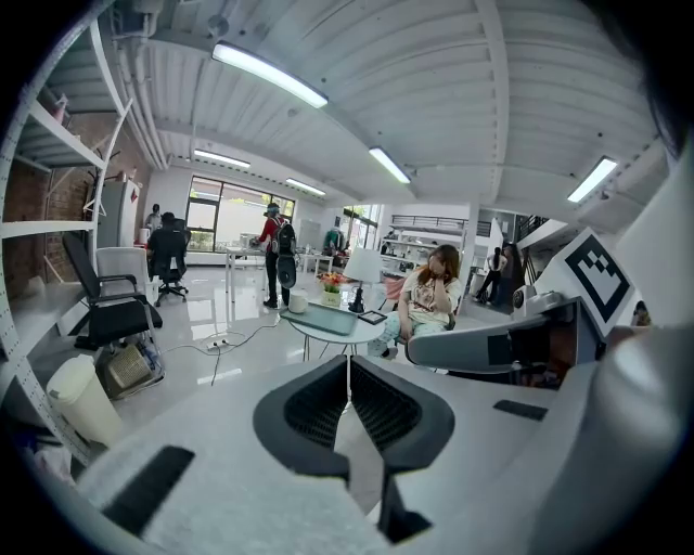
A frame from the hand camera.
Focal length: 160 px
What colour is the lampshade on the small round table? White.
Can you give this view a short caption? A bright workshop with a woman seated by a small round table
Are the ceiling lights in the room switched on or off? The ceiling lights are switched on.
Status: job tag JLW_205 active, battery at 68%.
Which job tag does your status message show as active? JLW_205
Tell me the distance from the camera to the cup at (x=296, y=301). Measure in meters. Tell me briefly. 0.74 metres or so.
